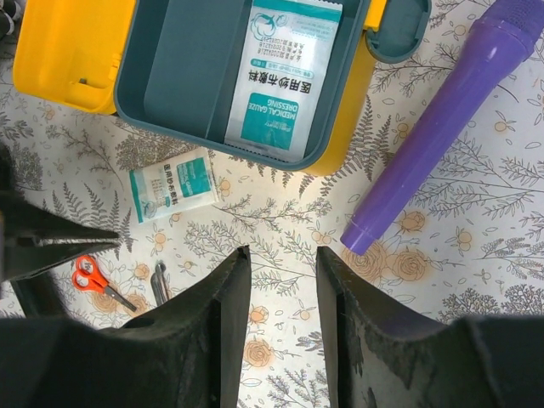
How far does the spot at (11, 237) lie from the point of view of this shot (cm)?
24.6 cm
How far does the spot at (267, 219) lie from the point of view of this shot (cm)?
36.3 cm
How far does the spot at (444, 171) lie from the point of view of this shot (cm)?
31.4 cm
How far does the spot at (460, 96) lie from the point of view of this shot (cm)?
27.8 cm
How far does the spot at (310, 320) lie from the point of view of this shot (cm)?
35.1 cm
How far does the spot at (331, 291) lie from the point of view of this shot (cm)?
10.1 cm
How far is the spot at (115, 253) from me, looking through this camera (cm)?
41.8 cm
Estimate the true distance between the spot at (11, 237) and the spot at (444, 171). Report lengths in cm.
33.3 cm
